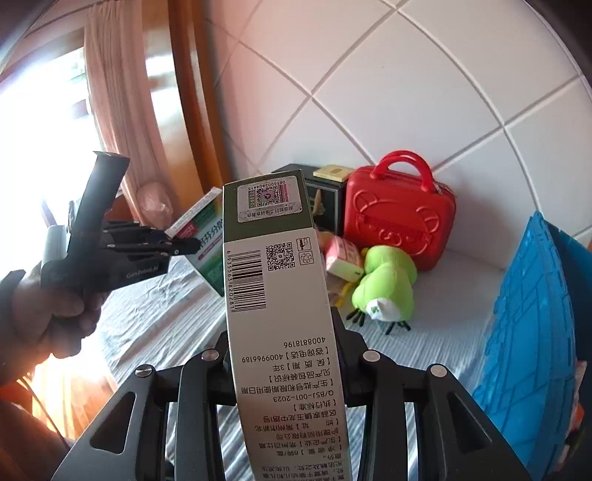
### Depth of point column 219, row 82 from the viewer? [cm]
76.9 centimetres.

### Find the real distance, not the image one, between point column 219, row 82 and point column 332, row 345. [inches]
About 43.3 inches apart.

